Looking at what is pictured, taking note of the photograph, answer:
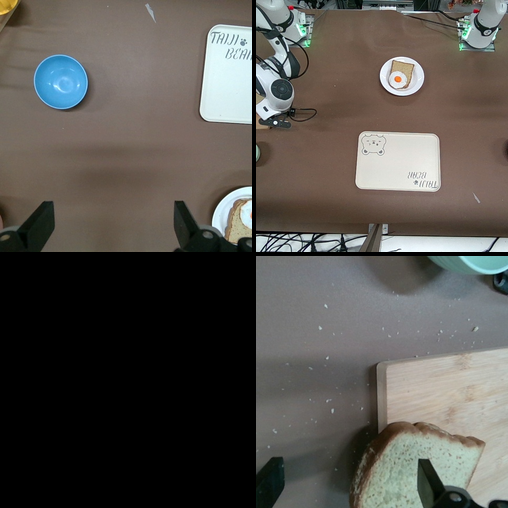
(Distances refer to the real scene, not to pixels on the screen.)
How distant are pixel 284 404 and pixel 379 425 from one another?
8.8cm

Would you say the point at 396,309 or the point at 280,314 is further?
the point at 396,309

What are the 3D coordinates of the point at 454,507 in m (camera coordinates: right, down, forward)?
(0.031, 0.054, 0.100)

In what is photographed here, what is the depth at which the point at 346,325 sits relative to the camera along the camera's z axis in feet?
0.603

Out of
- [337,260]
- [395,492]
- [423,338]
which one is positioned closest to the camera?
[337,260]

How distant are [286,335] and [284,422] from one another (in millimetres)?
66

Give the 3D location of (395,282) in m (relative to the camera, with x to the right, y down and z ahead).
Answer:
(0.012, -0.087, 0.200)

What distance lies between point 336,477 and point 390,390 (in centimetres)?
9.5

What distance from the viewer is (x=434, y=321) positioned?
231mm

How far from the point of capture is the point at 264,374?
0.519 feet

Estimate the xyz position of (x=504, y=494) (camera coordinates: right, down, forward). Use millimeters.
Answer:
(178, 164, 344)

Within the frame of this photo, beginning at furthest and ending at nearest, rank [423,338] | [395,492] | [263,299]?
[423,338], [395,492], [263,299]

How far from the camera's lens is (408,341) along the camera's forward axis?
0.718ft

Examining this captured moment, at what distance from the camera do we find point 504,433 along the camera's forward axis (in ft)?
1.019

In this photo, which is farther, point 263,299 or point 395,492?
point 395,492

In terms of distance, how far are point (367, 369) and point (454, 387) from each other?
0.099 m

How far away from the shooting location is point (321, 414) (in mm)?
187

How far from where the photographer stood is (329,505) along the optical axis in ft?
0.684

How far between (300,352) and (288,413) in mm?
48

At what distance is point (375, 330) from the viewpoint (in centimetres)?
19.8

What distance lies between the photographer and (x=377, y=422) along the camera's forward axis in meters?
0.219

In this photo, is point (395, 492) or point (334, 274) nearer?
point (334, 274)

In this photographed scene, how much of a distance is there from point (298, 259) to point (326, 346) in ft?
0.210
